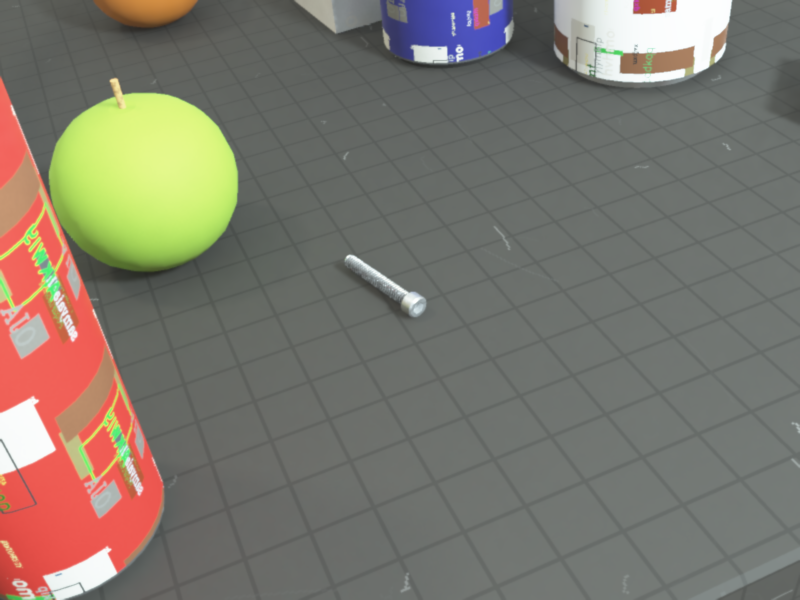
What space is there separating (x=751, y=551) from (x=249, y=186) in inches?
9.58

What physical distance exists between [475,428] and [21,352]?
13.1 centimetres

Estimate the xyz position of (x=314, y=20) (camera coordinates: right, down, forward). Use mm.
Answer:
(-48, -156, 516)

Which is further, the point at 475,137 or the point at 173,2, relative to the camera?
the point at 173,2

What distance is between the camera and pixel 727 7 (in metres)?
0.41

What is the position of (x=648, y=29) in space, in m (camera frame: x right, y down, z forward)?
(0.107, -0.116, 0.396)

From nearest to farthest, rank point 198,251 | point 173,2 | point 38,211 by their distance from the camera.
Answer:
point 38,211 → point 198,251 → point 173,2

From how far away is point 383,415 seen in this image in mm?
278

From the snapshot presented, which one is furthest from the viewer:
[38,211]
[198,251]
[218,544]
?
[198,251]

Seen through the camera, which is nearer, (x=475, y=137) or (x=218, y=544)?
(x=218, y=544)

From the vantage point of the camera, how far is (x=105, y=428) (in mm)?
219

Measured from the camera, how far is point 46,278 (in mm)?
192

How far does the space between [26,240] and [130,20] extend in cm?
36.1

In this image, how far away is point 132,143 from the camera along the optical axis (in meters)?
0.31

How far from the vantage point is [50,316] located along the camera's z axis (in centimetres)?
19.5

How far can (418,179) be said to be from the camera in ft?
1.24

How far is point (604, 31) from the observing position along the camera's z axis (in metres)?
0.40

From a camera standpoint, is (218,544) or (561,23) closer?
(218,544)

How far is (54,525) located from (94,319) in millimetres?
50

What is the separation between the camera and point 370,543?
0.24 metres

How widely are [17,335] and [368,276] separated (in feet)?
0.50

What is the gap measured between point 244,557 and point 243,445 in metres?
0.04

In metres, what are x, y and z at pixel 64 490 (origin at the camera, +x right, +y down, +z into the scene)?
(-0.078, 0.044, 0.214)
